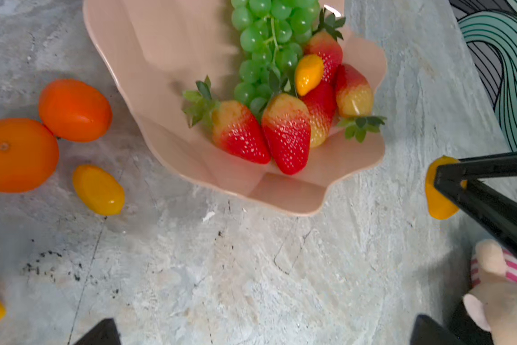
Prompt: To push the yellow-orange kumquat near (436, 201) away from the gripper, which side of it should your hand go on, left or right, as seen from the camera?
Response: left

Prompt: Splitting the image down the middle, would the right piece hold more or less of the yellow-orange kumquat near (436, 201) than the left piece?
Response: more

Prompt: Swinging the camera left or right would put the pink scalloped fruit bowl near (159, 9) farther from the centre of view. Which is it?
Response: right

